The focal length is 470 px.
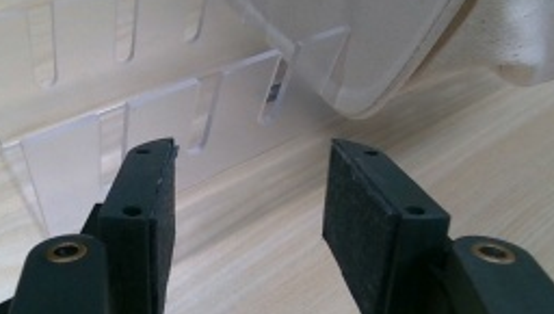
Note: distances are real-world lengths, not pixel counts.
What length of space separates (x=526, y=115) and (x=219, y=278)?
228 mm

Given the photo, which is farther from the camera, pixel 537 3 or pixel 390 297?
pixel 537 3

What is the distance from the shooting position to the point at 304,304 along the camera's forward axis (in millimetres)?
197

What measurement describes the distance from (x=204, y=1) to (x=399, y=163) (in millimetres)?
133

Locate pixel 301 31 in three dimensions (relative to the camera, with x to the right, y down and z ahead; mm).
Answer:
(11, -61, 236)

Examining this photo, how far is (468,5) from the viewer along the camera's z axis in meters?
0.14

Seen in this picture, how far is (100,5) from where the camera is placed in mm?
194

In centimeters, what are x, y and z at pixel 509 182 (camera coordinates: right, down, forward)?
(12.6, 1.5, 27.2)

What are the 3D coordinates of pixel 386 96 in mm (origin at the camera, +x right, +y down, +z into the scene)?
(39, -22, 178)

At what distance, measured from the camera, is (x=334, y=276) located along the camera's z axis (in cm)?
20.9

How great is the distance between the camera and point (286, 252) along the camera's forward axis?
21.1 cm

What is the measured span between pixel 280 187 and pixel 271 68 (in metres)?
0.07

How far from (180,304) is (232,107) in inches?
3.26

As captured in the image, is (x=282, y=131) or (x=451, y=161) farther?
(x=451, y=161)

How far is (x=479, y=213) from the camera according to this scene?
0.25 metres

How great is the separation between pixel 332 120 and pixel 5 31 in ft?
0.55

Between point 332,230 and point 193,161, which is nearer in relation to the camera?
point 332,230

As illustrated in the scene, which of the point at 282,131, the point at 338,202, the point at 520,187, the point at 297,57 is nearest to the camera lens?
the point at 338,202

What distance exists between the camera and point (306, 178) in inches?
9.49

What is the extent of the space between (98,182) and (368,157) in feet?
0.35

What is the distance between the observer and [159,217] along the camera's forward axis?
0.275 ft

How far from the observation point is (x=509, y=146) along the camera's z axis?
0.956 feet

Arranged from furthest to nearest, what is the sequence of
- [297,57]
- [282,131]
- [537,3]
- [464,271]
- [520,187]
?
[520,187] → [282,131] → [297,57] → [537,3] → [464,271]
